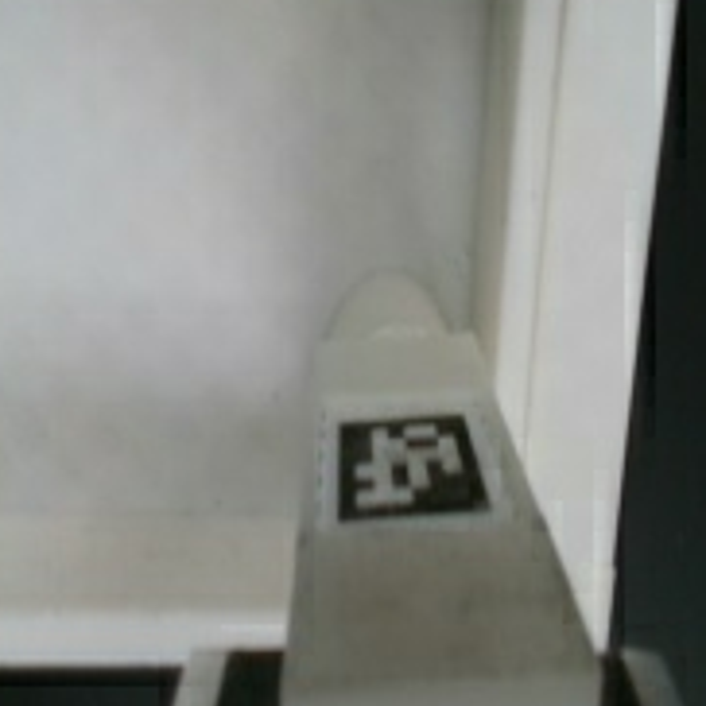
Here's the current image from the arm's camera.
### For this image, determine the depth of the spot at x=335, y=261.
140 mm

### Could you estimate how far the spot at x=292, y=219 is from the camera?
138 mm

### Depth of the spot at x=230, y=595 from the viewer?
128 mm

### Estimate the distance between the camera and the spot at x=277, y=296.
141 mm

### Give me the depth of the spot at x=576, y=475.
122 mm

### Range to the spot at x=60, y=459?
146 mm

